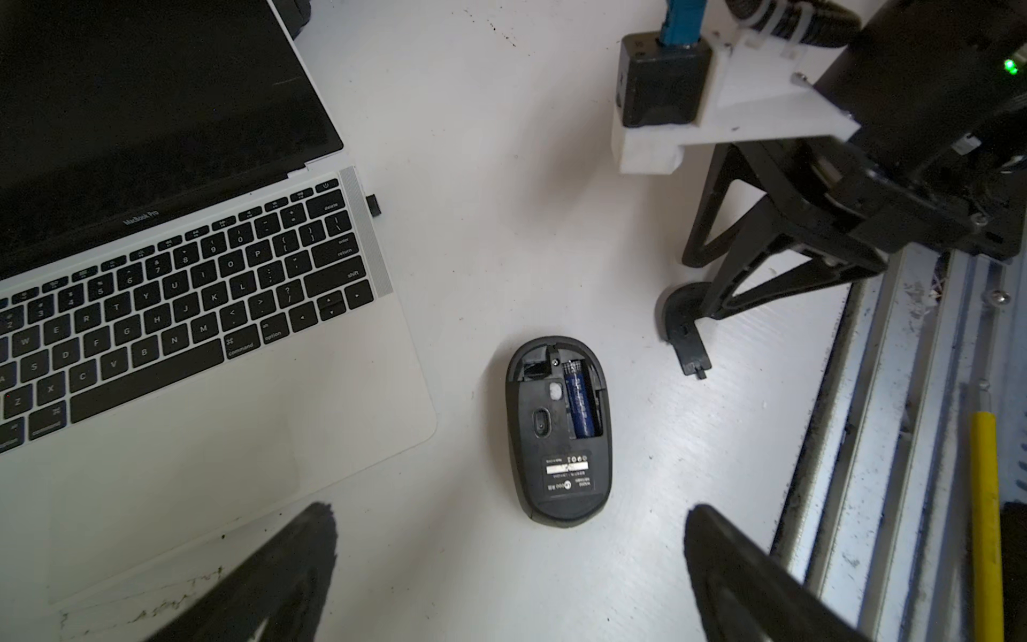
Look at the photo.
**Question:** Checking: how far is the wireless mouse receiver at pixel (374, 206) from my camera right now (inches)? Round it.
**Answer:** About 10 inches.

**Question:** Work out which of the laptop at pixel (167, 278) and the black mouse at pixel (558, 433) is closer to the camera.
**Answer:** The black mouse.

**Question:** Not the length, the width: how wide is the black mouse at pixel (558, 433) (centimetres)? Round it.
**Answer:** About 6 centimetres.

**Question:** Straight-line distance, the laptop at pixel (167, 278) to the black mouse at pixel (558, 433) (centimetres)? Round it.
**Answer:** About 28 centimetres.

